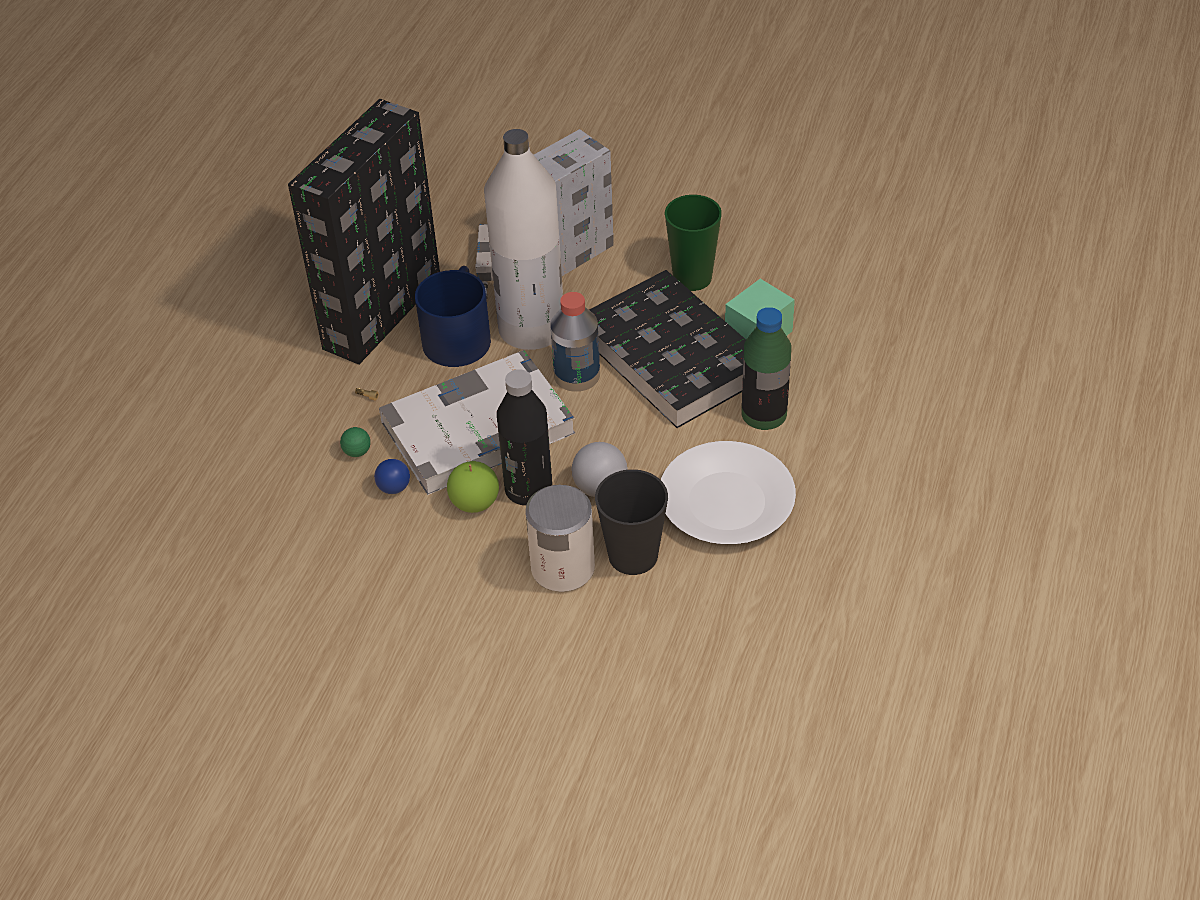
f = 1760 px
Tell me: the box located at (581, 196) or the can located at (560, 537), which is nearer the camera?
the can
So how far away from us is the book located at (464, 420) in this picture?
7.1 ft
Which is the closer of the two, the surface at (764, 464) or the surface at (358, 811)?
the surface at (358, 811)
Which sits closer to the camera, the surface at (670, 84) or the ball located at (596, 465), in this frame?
the ball located at (596, 465)
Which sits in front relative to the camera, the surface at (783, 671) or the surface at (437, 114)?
the surface at (783, 671)
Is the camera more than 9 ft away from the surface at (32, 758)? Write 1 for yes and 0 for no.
0
